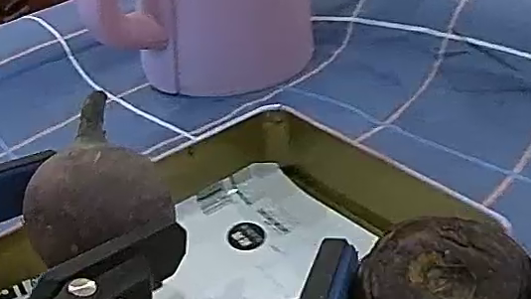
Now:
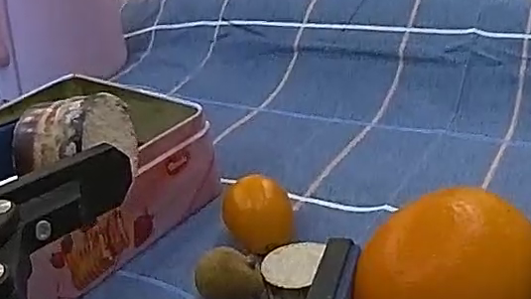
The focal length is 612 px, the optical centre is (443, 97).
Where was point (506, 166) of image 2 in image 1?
out of view
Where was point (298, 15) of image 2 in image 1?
out of view
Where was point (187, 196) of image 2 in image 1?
out of view
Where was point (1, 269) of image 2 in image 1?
on the gripper
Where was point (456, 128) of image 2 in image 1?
out of view
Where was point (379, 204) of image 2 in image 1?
out of view
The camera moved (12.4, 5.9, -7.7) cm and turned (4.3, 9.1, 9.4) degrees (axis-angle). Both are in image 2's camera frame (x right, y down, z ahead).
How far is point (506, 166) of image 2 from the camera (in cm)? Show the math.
Match in image 1: out of view, so can't triangulate
Depth: about 34.5 cm
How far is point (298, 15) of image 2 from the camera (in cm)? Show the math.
Match in image 1: out of view, so can't triangulate
Depth: about 48.0 cm
